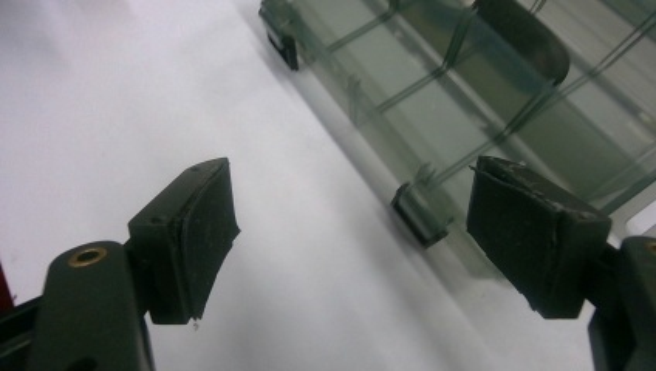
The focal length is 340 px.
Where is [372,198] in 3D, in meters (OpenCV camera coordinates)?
(0.022, 0.007, 0.168)

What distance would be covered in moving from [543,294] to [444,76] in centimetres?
14.0

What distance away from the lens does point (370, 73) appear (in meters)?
0.190

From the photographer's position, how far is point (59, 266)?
64 mm

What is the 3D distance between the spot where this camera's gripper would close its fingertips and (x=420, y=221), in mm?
42

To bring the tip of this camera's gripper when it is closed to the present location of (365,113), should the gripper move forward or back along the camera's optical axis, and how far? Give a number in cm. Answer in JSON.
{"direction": "forward", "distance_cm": 3.9}

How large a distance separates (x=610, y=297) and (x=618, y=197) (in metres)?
0.123

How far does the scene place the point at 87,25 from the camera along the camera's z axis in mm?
219

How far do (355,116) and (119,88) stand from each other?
0.469 feet

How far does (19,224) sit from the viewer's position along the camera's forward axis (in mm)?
176

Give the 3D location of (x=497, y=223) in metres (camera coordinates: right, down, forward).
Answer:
(0.045, 0.010, 0.089)

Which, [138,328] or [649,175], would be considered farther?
[649,175]

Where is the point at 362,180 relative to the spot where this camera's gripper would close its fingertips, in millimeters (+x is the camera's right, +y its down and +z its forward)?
(9, -9, 59)

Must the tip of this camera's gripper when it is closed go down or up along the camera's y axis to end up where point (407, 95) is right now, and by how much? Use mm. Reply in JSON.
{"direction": "up", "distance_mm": 56}

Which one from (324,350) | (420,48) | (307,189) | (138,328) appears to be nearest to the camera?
(138,328)

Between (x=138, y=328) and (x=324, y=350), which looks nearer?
(x=138, y=328)

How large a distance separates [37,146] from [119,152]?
5.1 centimetres

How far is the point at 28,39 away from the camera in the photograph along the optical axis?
0.718ft

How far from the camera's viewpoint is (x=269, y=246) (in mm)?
164

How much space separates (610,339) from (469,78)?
5.95 inches

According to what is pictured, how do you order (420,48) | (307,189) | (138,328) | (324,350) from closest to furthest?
1. (138,328)
2. (324,350)
3. (307,189)
4. (420,48)

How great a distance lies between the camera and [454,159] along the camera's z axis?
0.171m

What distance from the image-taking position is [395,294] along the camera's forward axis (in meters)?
0.154

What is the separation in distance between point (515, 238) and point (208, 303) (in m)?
0.134

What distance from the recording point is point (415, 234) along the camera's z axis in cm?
15.5

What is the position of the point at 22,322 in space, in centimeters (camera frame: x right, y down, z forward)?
(-5.6, 2.5, 6.1)

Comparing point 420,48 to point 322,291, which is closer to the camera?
point 322,291
